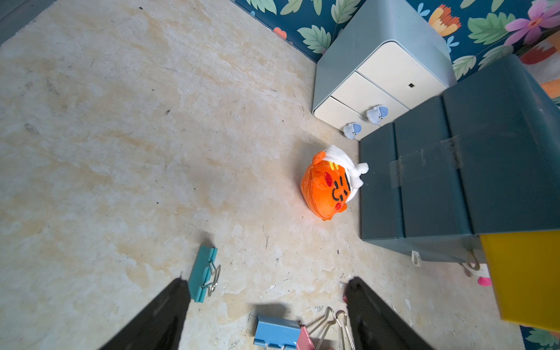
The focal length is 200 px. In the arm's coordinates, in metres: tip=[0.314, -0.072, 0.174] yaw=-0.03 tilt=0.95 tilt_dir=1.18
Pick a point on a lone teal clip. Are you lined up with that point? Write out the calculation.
Lone teal clip: pixel (202, 274)
Spot straight below the gripper: (212, 274)
Gap right in the picture ≈ -0.010 m
Gap up in the picture ≈ 0.000 m
Picture right, in the arm's axes = (cos(yaw), sin(yaw)) = (cos(-0.03), sin(-0.03)) = (1.000, -0.030)
Picture up, in the arm's axes = (-sin(yaw), cos(yaw)) = (0.030, 1.000)
Move = gap right × picture right + gap up × picture up = -0.010 × (1.000, -0.030) + 0.000 × (0.030, 1.000) = (-0.010, 0.000) m
Goal = tip + move = (0.314, -0.072) + (-0.010, 0.000) = (0.304, -0.072) m
Distance to move = √((-0.010)² + 0.000²) = 0.010 m
Lined up (within 0.02 m)? 0.010 < 0.02, so yes
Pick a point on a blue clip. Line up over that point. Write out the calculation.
Blue clip: pixel (277, 332)
Spot straight below the gripper: (212, 274)
Gap right in the picture ≈ 0.080 m
Gap up in the picture ≈ -0.059 m
Picture right, in the arm's axes = (cos(yaw), sin(yaw)) = (cos(-0.03), sin(-0.03)) = (1.000, -0.030)
Picture up, in the arm's axes = (-sin(yaw), cos(yaw)) = (0.030, 1.000)
Move = gap right × picture right + gap up × picture up = 0.080 × (1.000, -0.030) + (-0.059) × (0.030, 1.000) = (0.078, -0.061) m
Goal = tip + move = (0.314, -0.072) + (0.078, -0.061) = (0.392, -0.133) m
Distance to move = √(0.078² + (-0.061)²) = 0.099 m
Lined up before the move (within 0.02 m)? 0.099 ≥ 0.02, so no
